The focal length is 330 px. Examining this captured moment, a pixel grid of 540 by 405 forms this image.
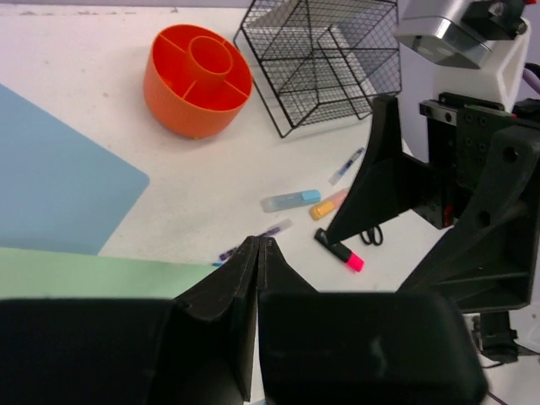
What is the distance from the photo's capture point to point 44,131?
417 millimetres

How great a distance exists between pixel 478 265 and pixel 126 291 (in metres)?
0.375

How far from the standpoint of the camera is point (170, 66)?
1.530 feet

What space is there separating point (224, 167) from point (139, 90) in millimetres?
174

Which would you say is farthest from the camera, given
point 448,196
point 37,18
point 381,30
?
point 381,30

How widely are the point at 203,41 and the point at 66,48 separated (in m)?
0.202

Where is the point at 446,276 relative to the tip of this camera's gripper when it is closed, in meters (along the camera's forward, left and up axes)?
(0.026, -0.099, -0.021)

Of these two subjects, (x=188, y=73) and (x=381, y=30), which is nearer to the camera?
(x=188, y=73)

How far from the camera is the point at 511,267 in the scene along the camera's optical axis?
0.573 feet

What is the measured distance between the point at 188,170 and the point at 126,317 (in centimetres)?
48.4

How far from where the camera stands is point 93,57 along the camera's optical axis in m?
0.485

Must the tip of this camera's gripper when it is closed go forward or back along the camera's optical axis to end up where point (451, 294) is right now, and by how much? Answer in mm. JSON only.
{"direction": "forward", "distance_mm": 32}

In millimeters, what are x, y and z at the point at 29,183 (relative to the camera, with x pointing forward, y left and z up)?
(389, 291, 28)

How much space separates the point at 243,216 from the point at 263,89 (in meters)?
0.271

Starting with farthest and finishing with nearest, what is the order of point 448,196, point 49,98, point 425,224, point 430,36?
point 425,224
point 49,98
point 448,196
point 430,36

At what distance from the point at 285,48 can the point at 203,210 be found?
42.6 centimetres

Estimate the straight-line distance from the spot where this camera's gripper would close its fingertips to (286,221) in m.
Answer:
0.407

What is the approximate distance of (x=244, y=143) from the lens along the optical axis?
570mm

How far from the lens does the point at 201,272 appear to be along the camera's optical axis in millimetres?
456

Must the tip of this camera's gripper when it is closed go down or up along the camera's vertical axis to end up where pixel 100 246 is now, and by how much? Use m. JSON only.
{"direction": "down", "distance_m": 0.033}

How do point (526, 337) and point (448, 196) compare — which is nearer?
point (448, 196)

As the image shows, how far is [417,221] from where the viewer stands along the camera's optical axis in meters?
0.736

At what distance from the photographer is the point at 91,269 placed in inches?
15.41

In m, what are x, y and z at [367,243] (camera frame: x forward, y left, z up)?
(0.632, -0.182, -0.071)

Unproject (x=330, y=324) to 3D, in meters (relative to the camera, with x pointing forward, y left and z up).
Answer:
(0.032, -0.006, -0.012)

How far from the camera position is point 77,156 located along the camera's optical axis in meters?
0.427

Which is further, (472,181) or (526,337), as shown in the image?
(526,337)
